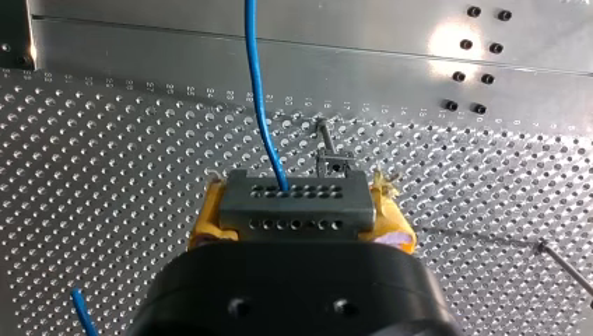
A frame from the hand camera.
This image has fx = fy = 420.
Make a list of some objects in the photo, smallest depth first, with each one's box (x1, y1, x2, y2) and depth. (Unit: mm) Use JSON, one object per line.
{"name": "metal rod", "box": [317, 119, 336, 153], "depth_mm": 435}
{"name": "metal rod", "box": [538, 242, 593, 295], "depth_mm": 446}

